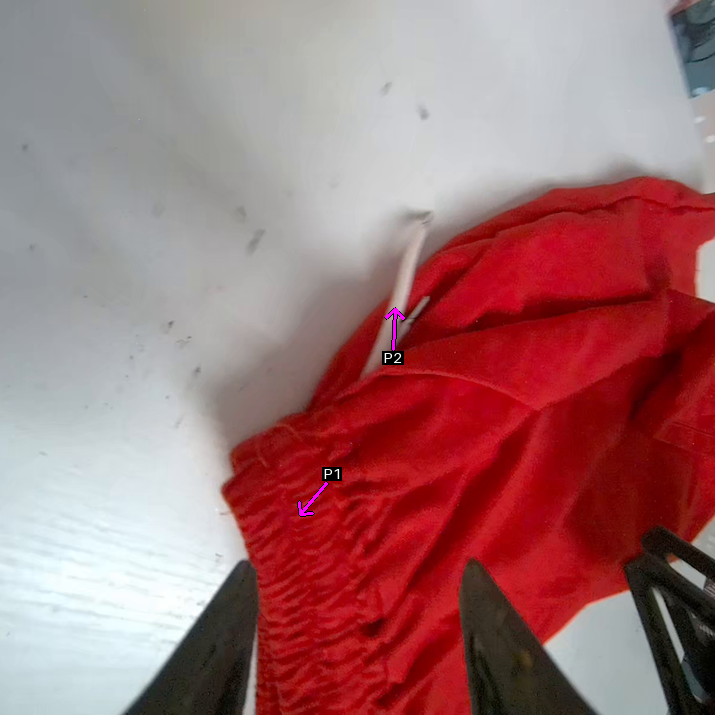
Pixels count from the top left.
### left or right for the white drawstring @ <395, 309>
That's right.

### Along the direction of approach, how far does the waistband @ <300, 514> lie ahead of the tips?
About 4 cm.

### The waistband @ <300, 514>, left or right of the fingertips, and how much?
Approximately 2 cm to the left.

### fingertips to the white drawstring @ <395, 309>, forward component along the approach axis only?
10 cm in the pointing direction.

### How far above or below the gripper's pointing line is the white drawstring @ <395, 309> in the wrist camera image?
Jog 2 cm up.

